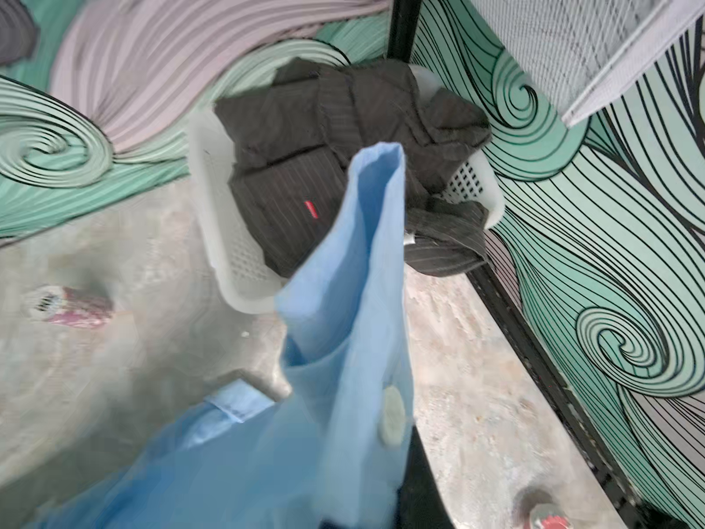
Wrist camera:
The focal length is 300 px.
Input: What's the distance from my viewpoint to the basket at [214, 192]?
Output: 14.4 inches
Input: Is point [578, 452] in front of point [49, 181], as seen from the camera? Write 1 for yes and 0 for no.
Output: 1
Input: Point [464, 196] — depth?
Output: 16.3 inches
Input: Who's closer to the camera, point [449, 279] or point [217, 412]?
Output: point [217, 412]
